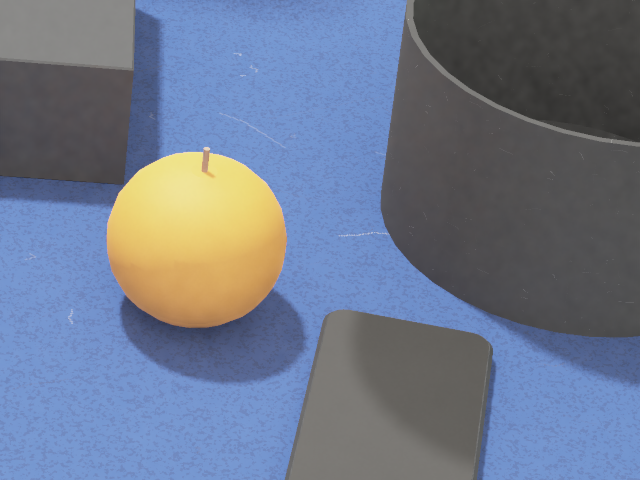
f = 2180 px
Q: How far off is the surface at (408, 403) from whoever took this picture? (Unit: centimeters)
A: Roughly 83.4 cm.
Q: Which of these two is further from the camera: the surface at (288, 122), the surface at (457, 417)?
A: The surface at (288, 122).
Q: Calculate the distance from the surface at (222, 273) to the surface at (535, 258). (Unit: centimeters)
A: Roughly 13.3 cm.
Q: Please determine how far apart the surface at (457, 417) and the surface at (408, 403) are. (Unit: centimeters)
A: Roughly 1.9 cm.
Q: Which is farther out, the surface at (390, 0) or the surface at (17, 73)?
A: The surface at (390, 0).
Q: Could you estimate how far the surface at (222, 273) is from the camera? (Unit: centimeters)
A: Roughly 83.1 cm.
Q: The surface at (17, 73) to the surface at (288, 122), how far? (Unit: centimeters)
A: Roughly 14.7 cm.
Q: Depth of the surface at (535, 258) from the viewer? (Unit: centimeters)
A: Roughly 87.8 cm.
